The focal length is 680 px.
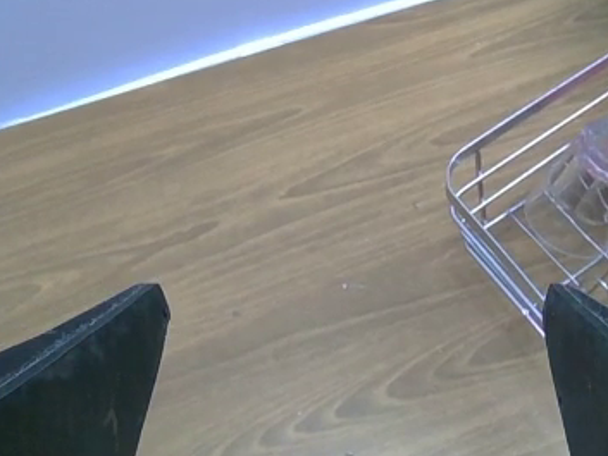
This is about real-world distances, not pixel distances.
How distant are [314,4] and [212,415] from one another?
13.45 inches

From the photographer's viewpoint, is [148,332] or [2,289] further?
[2,289]

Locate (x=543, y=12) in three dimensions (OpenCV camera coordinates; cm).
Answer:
(20.6, -18.6, 55.9)

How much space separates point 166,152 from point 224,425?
223 millimetres

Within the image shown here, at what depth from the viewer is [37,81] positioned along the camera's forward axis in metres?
0.57

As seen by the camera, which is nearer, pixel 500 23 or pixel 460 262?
pixel 460 262

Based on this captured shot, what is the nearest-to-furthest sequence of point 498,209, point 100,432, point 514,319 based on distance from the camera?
point 100,432, point 514,319, point 498,209

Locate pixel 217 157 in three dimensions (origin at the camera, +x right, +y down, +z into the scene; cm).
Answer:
(-6.6, -5.6, 54.1)

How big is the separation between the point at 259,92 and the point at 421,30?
0.15 metres

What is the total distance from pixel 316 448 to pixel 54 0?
0.36 m

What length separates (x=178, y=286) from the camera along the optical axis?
1.631ft

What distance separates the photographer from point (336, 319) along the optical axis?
1.531ft

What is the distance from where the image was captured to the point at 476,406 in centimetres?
42.5

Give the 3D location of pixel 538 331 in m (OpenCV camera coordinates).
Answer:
(0.157, 0.069, 0.439)

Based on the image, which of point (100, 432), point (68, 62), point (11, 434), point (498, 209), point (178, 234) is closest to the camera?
point (11, 434)

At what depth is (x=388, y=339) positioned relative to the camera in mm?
454

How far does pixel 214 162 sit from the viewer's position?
0.54 m

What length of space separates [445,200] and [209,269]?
0.589 ft

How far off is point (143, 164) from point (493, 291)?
288 millimetres

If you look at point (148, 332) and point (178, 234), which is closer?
point (148, 332)

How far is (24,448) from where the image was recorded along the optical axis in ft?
0.32

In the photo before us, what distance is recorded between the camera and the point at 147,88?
0.58m

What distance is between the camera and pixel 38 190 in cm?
55.3
